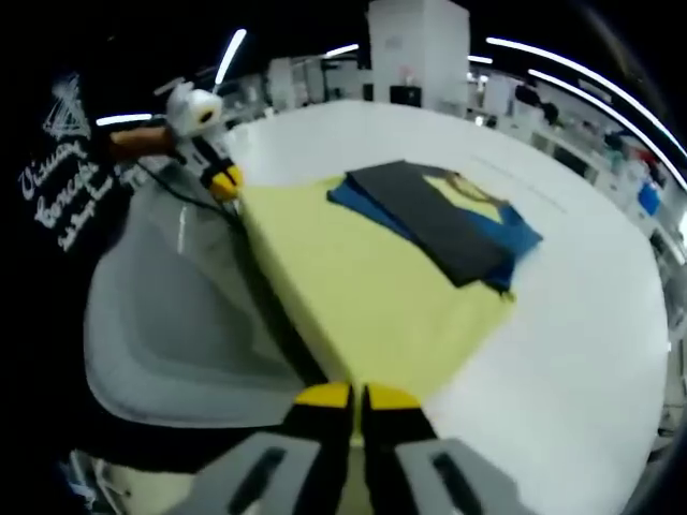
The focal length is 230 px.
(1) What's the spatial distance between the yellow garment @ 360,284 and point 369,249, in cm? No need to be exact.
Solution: 5cm.
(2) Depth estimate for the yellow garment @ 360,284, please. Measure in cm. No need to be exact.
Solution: 18cm.
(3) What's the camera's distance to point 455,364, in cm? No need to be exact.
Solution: 15cm.
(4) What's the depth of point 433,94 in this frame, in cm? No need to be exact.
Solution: 195cm.
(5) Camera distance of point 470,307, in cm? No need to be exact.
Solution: 18cm.
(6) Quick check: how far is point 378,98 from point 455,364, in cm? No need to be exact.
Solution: 350cm.
